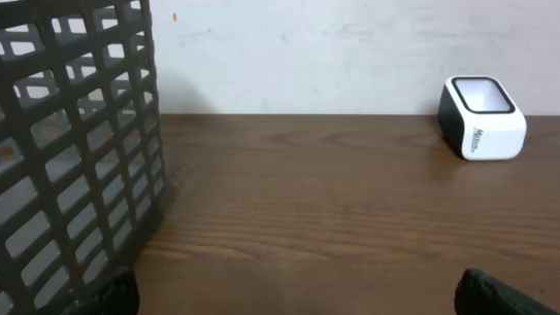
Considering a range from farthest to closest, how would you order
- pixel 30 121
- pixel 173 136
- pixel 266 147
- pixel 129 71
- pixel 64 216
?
pixel 173 136 → pixel 266 147 → pixel 129 71 → pixel 64 216 → pixel 30 121

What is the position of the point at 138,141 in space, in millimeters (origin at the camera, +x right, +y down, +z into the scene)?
(-121, -13, 293)

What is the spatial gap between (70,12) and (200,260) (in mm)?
226

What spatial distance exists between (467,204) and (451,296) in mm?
144

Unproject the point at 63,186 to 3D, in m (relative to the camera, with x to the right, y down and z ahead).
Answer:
(-0.132, 0.018, 0.208)

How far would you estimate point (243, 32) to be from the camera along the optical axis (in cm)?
55.3

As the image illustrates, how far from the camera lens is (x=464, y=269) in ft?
0.98

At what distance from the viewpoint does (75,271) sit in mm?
229

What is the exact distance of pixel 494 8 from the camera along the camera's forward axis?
0.51 m

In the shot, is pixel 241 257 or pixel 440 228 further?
pixel 440 228

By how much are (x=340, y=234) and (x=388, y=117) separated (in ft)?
1.05

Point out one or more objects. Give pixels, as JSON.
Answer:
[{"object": "large dark grey mesh basket", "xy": [52, 137]}]

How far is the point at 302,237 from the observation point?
1.133 ft

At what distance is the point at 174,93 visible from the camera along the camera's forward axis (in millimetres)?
610

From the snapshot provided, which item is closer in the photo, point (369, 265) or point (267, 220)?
point (369, 265)

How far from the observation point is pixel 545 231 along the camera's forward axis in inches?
13.31

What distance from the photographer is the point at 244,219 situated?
0.37 metres

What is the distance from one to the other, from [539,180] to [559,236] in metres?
0.11
